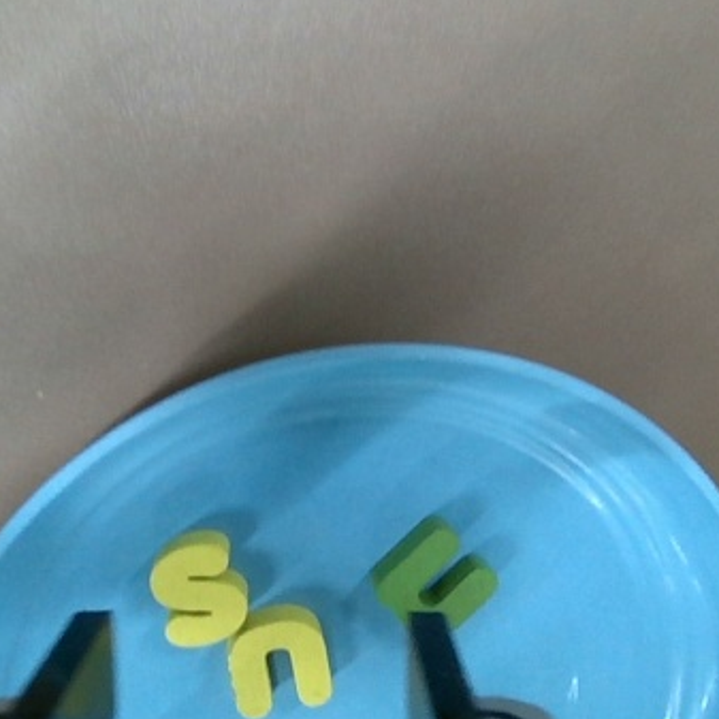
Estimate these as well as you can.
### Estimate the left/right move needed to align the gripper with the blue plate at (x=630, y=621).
Something like 3.5 inches right.

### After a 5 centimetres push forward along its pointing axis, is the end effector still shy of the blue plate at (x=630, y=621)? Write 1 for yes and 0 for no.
0

